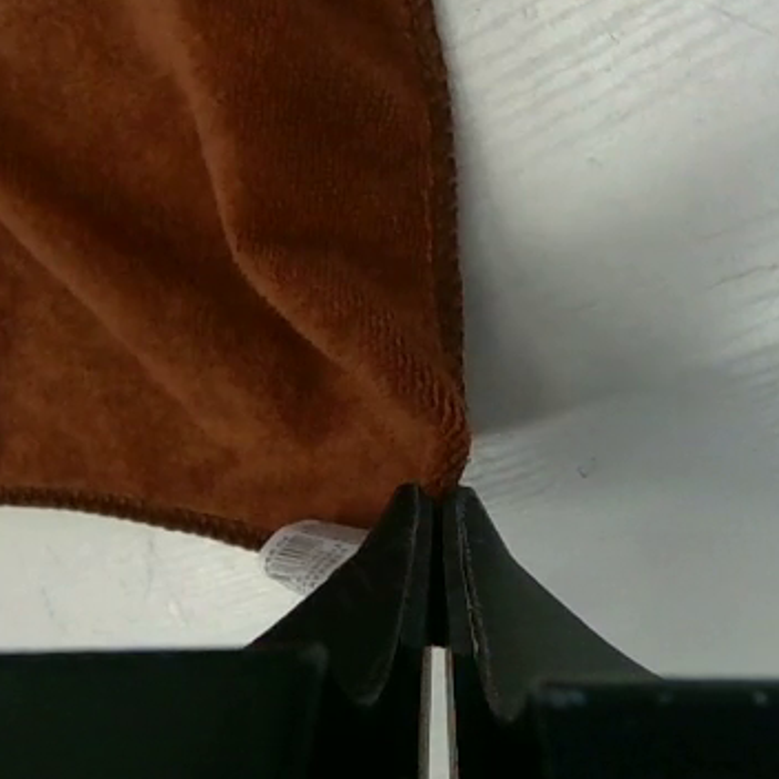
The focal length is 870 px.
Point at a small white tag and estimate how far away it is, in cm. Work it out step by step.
Location: (304, 554)
Edges: (278, 580), (332, 525)
Size in the image = √((332 − 278)² + (580 − 525)²) = 77 px
Actual size ≈ 1.8 cm
Distance = focal length × actual size ÷ size in the image = 870 × 1.8 ÷ 77 = 20.3 cm
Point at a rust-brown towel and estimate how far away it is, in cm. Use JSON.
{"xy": [87, 167], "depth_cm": 19.2}
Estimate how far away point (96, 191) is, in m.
0.193
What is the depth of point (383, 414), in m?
0.183
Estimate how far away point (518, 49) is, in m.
0.158
